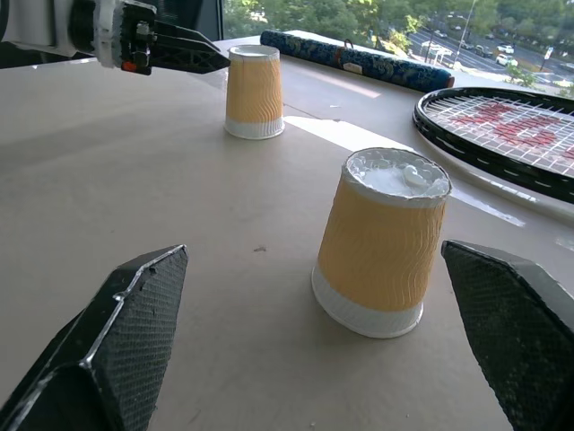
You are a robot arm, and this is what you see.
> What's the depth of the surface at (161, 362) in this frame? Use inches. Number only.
3.2
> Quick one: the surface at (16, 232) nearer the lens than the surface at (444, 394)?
No.
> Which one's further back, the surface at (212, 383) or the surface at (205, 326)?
surface at (205, 326)
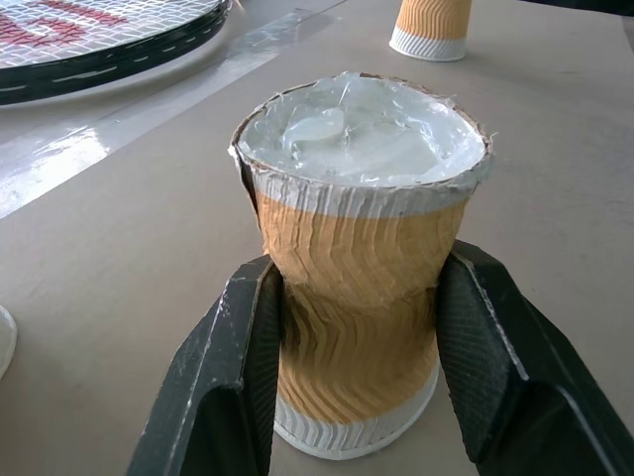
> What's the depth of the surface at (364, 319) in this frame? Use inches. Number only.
3.1
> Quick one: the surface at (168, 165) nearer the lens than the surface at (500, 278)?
No.
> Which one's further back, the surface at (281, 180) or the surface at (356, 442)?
surface at (356, 442)
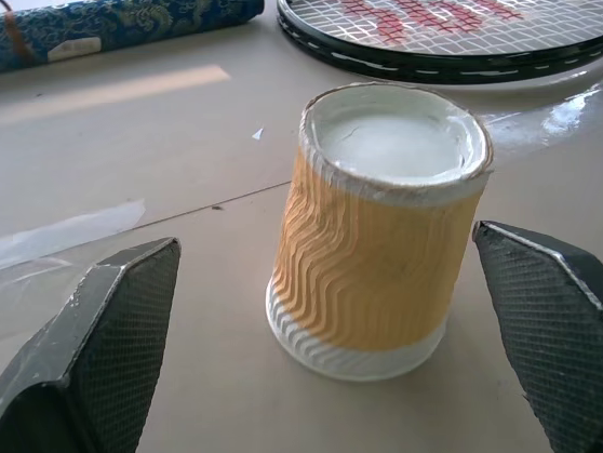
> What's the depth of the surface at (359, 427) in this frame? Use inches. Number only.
5.3
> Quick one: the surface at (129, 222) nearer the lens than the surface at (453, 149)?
No.
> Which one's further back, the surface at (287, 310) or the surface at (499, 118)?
surface at (499, 118)
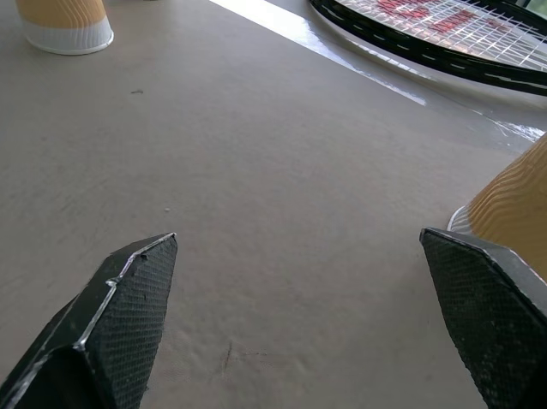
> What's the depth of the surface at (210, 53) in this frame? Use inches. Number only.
11.9
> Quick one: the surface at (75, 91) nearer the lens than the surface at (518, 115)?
Yes.
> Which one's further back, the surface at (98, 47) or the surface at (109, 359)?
surface at (98, 47)
